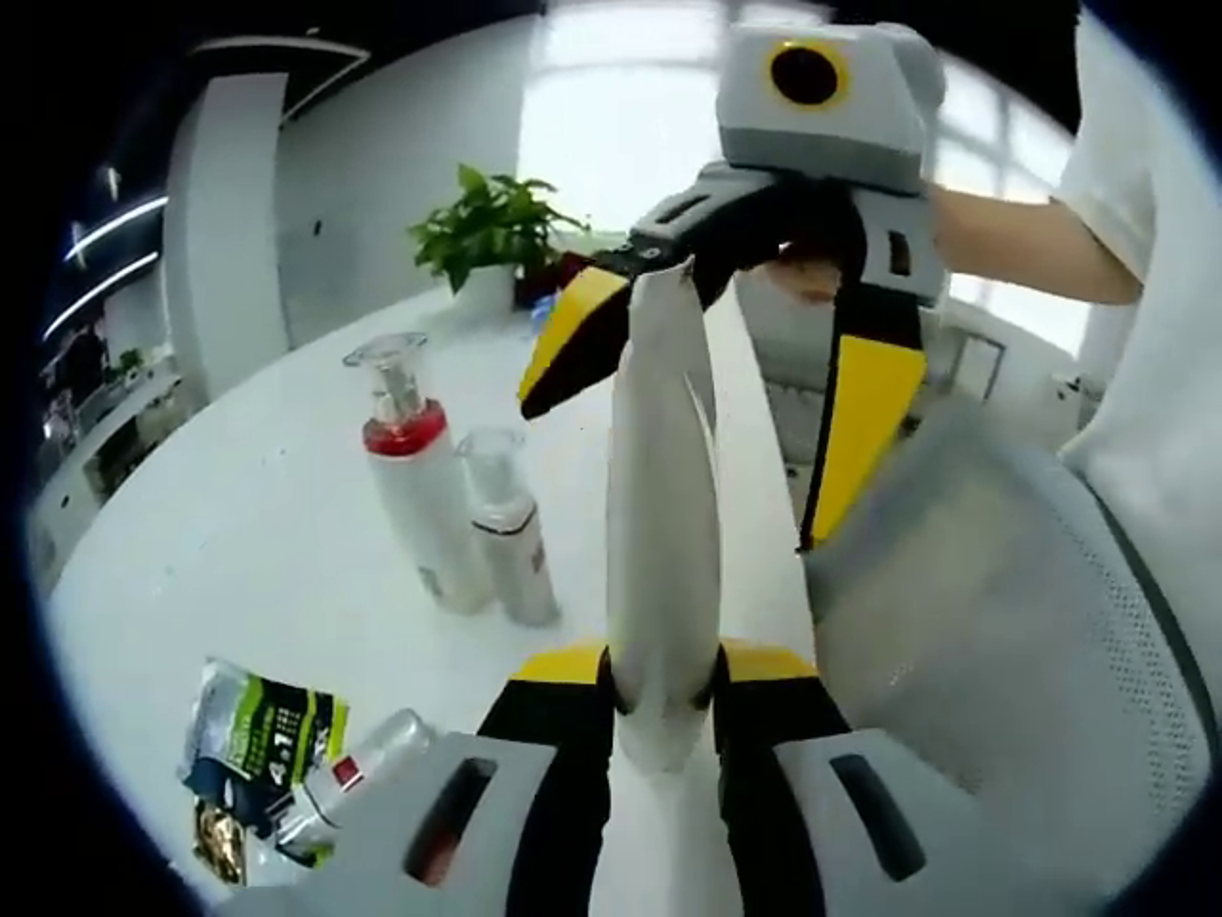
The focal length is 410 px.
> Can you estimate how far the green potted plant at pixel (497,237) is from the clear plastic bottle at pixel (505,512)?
~73 cm
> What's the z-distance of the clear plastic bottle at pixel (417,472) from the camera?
~17 cm
